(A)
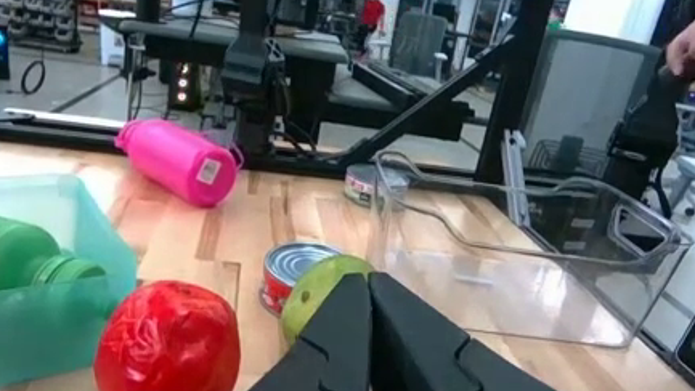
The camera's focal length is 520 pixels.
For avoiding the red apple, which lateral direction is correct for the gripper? right
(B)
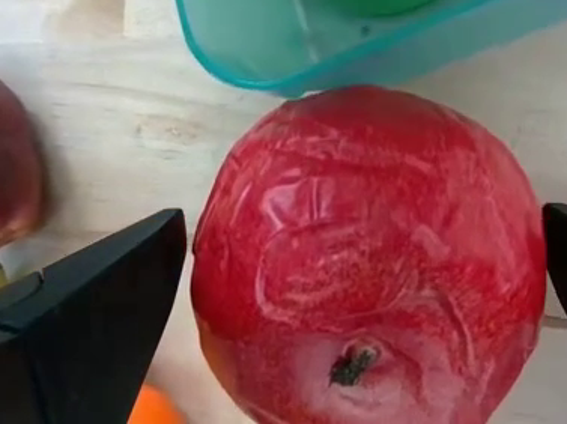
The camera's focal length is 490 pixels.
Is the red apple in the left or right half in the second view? right
